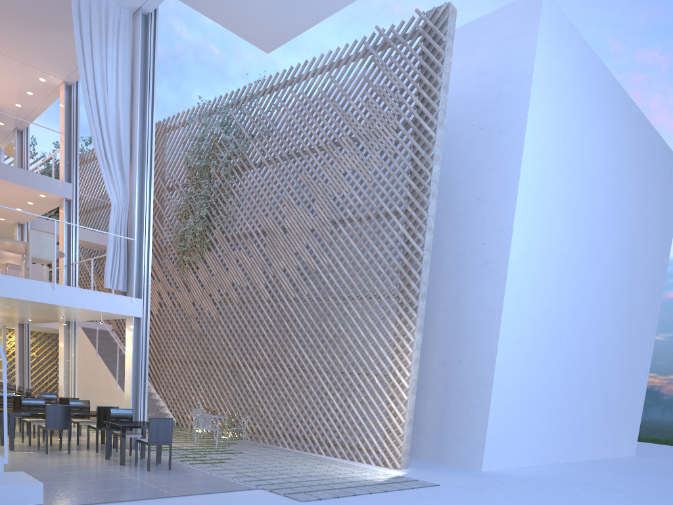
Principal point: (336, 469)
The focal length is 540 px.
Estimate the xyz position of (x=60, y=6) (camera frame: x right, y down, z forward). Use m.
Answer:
(-2.34, -3.93, 4.58)

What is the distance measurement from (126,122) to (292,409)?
3.07 m

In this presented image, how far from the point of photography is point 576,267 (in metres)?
6.53

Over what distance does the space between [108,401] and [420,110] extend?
5.39m

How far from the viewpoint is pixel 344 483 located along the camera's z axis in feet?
14.2

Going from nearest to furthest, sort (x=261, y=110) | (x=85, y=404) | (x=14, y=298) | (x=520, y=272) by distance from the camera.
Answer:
1. (x=14, y=298)
2. (x=85, y=404)
3. (x=520, y=272)
4. (x=261, y=110)

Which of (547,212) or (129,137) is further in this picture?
(547,212)

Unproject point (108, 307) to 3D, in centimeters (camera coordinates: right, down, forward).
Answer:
(-200, -143, 474)

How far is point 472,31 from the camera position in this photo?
222 inches

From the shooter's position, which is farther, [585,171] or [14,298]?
[585,171]

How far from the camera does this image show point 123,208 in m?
4.80

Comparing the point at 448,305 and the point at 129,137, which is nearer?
the point at 129,137

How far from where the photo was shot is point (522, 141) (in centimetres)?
530

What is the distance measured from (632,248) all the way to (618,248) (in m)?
0.51

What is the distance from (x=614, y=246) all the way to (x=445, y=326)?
3.05 m

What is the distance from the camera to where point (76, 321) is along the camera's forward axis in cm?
613

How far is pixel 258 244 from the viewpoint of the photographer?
6.43 metres

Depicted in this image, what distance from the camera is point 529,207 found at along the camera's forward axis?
18.2 feet

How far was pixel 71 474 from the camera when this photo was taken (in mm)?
3793

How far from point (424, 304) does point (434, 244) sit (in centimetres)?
129

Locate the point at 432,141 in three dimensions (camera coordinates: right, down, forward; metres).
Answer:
(0.87, -2.99, 4.93)

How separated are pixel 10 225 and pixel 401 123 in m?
5.70

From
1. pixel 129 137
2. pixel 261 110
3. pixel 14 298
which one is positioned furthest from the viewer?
pixel 261 110
